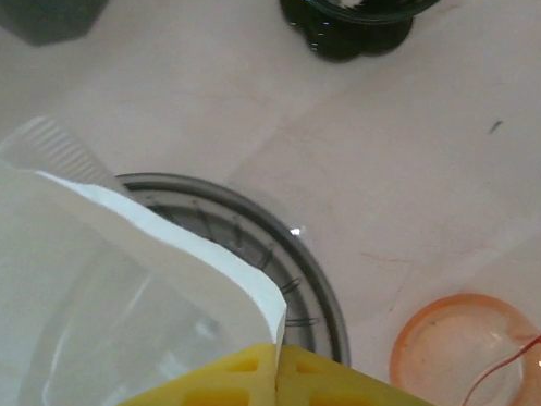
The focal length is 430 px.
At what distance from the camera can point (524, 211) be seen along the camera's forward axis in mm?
291

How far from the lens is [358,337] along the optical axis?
29.4 centimetres

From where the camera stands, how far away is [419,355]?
0.953 feet

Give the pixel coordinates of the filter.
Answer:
(176, 251)

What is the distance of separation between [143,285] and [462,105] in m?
0.252

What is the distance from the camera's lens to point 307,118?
29.6 cm

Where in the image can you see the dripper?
(312,279)

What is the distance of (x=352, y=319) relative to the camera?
0.965 ft

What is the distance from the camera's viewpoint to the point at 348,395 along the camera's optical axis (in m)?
0.069

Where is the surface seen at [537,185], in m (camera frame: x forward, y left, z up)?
(0.291, -0.183, 0.012)

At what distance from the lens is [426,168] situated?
0.962ft

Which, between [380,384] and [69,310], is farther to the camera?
[69,310]

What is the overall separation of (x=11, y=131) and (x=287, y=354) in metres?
0.299

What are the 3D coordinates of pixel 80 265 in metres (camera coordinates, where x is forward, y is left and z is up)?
(0.297, 0.133, -0.043)

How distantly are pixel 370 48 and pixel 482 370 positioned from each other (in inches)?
9.15

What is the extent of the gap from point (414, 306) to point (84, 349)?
232 mm

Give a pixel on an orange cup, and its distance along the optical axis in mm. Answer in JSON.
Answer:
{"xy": [470, 360], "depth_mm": 291}

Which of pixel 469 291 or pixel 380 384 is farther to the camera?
pixel 469 291

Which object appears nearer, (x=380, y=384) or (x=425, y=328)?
(x=380, y=384)

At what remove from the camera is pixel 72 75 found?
302mm
